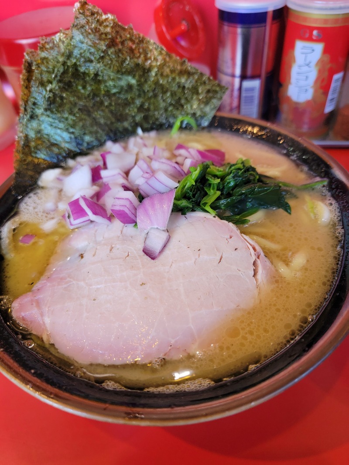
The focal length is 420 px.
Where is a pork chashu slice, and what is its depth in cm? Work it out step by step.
Pixel: (144, 290)
Opposite edges: (14, 316), (271, 266)
Size in pixels = √((271 - 14)² + (316 - 266)²) = 262 px
Actual size ≈ 11.6 cm
Distance = focal length × actual size / size in pixels = 420 × 11.6 / 262 = 18.6 cm
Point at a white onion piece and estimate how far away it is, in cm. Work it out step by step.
Pixel: (155, 210)
Opposite edges: (138, 229), (175, 190)
Size in pixels = √((175 - 138)² + (229 - 190)²) = 54 px
Actual size ≈ 2.5 cm
Distance = focal length × actual size / size in pixels = 420 × 2.5 / 54 = 19.4 cm
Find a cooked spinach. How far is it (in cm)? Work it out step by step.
Pixel: (232, 190)
Opposite edges: (176, 190), (323, 183)
Size in pixels = √((323 - 176)² + (190 - 183)²) = 147 px
Actual size ≈ 7.8 cm
Distance = focal length × actual size / size in pixels = 420 × 7.8 / 147 = 22.3 cm
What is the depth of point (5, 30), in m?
0.291
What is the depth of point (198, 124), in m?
0.286
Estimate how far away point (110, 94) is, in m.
0.256
